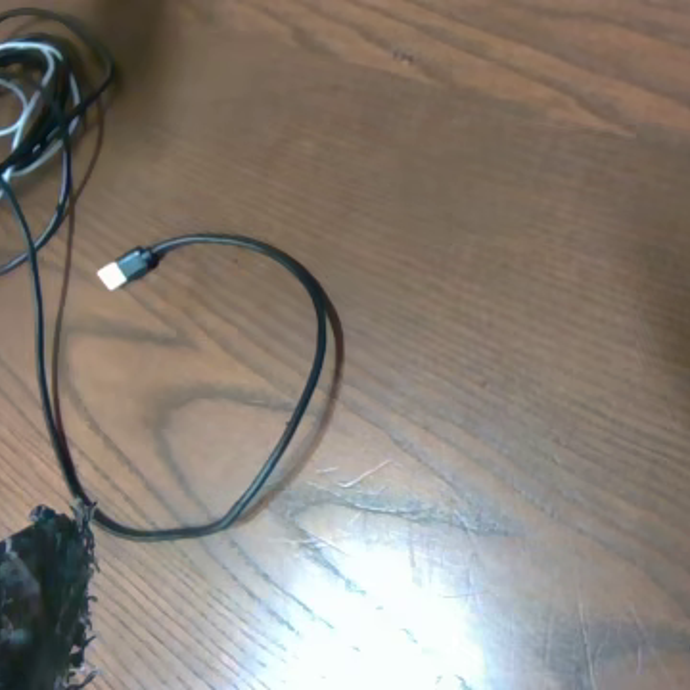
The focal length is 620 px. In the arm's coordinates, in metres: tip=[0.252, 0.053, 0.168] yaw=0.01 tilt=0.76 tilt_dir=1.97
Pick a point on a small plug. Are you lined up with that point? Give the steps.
Small plug: at (133, 265)
Going straight down, the gripper lands at: (535, 532)
Offset right in the image ≈ -0.223 m
Offset up in the image ≈ 0.146 m
Image right, in the arm's axes = (cos(yaw), sin(yaw)) = (cos(0.01), sin(0.01)) = (1.000, 0.010)
Image up, in the arm's axes = (-sin(yaw), cos(yaw)) = (-0.010, 1.000)
Move = offset right × image right + offset up × image up = -0.223 × (1.000, 0.010) + 0.146 × (-0.010, 1.000) = (-0.224, 0.144) m
Goal = tip + move = (0.252, 0.053) + (-0.224, 0.144) = (0.028, 0.197) m
Distance to move = √((-0.224)² + 0.144²) = 0.266 m
Lined up (within 0.02 m)? 0.266 ≥ 0.02, so no
